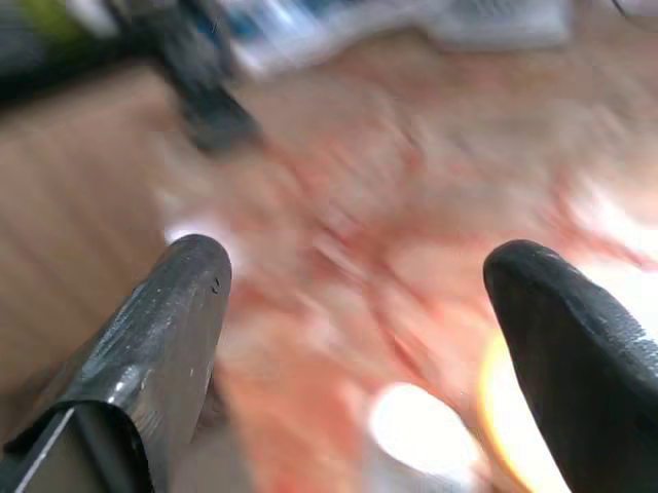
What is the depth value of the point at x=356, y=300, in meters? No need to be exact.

0.35 metres

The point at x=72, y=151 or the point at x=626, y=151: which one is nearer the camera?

the point at x=626, y=151

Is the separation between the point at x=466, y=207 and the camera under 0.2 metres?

no

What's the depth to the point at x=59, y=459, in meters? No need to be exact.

0.06 metres

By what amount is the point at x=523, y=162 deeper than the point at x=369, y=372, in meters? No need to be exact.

0.14 metres

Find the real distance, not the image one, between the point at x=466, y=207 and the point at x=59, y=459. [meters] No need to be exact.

0.40 metres

